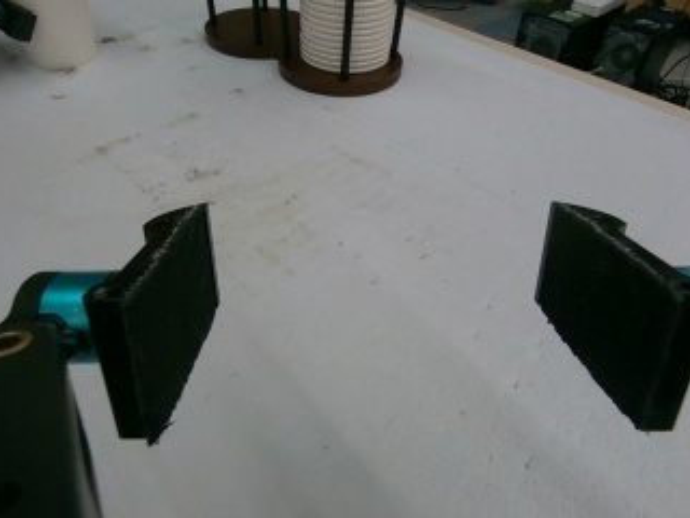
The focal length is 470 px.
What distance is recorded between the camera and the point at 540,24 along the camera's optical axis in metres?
1.461

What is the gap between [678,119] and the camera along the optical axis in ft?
1.216

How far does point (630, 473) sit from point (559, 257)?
12.1cm

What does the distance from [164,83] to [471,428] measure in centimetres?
34.8

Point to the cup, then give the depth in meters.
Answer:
(63, 33), 0.375 meters

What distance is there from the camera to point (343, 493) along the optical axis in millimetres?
163

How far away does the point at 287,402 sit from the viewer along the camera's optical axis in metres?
0.187

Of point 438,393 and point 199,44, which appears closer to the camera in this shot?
point 438,393

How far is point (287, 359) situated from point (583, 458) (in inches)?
4.76

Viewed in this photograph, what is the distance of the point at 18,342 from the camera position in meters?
0.067

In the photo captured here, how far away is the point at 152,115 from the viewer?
342mm

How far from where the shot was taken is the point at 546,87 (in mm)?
401

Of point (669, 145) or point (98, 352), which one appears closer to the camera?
point (98, 352)

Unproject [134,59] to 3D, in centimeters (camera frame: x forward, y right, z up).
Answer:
(40.8, -18.5, 17.6)

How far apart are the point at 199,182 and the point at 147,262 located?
21.9 centimetres

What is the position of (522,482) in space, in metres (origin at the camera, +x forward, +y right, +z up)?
(0.169, 0.064, -0.080)

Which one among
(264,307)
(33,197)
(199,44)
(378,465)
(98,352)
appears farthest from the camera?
(199,44)

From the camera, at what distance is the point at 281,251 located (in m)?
0.247
